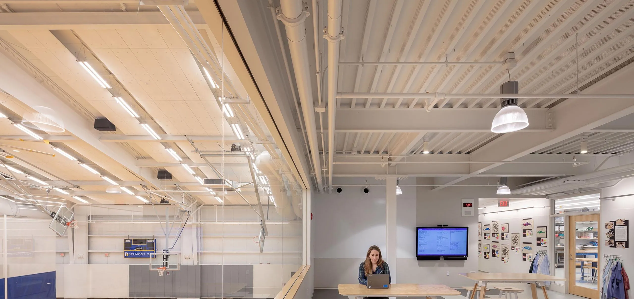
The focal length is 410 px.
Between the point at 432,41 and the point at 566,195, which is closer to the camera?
the point at 432,41

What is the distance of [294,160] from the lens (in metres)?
6.06

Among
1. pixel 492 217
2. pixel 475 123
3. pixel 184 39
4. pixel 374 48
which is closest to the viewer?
pixel 184 39

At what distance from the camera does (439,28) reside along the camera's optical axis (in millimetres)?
3236

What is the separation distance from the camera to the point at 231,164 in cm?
228

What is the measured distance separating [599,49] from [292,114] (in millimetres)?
3084

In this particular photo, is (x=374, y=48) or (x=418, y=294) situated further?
(x=418, y=294)

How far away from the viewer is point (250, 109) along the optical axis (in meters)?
2.99

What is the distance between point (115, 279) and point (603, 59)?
15.2ft

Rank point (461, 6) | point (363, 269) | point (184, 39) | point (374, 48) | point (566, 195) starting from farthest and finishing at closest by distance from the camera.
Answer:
point (566, 195), point (363, 269), point (374, 48), point (461, 6), point (184, 39)

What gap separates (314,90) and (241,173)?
228 cm

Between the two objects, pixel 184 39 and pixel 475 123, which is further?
pixel 475 123

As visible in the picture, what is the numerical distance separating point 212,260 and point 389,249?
897cm

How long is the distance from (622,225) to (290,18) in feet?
37.5

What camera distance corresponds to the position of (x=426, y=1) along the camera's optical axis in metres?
2.82

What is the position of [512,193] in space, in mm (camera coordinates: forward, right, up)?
(13625, 6538, -1456)

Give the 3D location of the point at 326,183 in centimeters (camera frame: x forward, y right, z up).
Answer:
(1282, 31, -107)

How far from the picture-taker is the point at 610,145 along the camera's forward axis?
8172 mm

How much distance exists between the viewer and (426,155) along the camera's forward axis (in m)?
9.37

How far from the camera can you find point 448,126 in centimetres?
571

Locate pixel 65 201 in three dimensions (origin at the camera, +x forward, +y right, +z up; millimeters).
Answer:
(1065, -657, -136)

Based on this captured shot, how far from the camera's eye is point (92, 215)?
46.2 inches

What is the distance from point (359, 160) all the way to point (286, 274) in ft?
14.3
